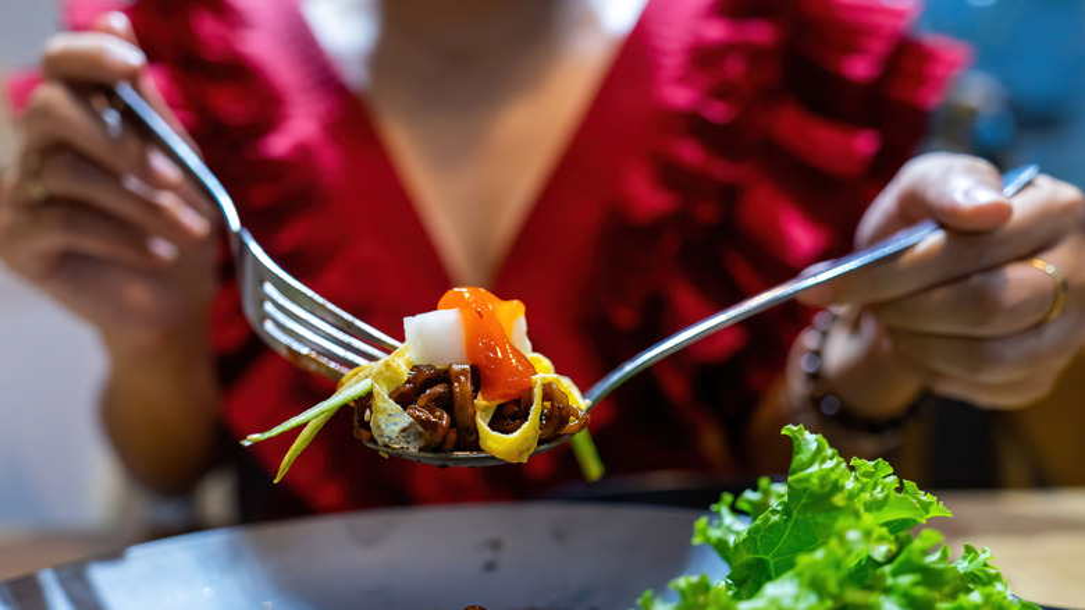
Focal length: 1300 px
Q: Along the viewing direction, how far away is the gold ring at (1057, 290)? Use a full sentence.
A: Looking through the camera, the gold ring at (1057, 290) is about 341 millimetres away.
Q: Does the spot at pixel (623, 524) or the dark bracelet sit farther from the camera? Use a full sentence.
A: In this photo, of the spot at pixel (623, 524) and the dark bracelet, the more distant one is the dark bracelet.
Q: What is the Euclidean distance between the gold ring at (1057, 290) and the dark bracelet at (826, 396)? Use a full sentence.
A: The straight-line distance between the gold ring at (1057, 290) and the dark bracelet at (826, 396) is 128 millimetres.
Q: Depth reading at the spot at pixel (757, 265)? Use a full sentence.
A: From where the picture was taken, the spot at pixel (757, 265) is about 504 millimetres away.
Q: Depth of the spot at pixel (175, 88) from the viewer? Use a full sentence.
A: Looking through the camera, the spot at pixel (175, 88) is about 502 millimetres away.
